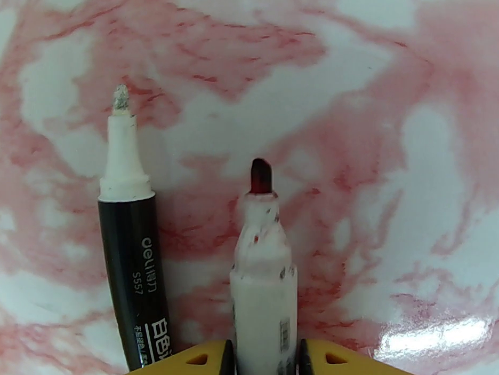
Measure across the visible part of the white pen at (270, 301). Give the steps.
Physical span ≈ 1.4 cm
Edges: (232, 303), (297, 301)
Span in the image = √((297 − 232)² + (303 − 301)²) = 65 px
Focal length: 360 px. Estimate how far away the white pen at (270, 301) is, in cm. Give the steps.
Distance = focal length × physical span ÷ span in the image = 360 × 1.4 ÷ 65 = 7.8 cm
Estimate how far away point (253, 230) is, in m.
0.073
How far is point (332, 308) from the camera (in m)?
0.091
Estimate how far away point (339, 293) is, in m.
0.090
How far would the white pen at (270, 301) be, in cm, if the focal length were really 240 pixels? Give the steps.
Distance = focal length × physical span ÷ span in the image = 240 × 1.4 ÷ 65 = 5.2 cm
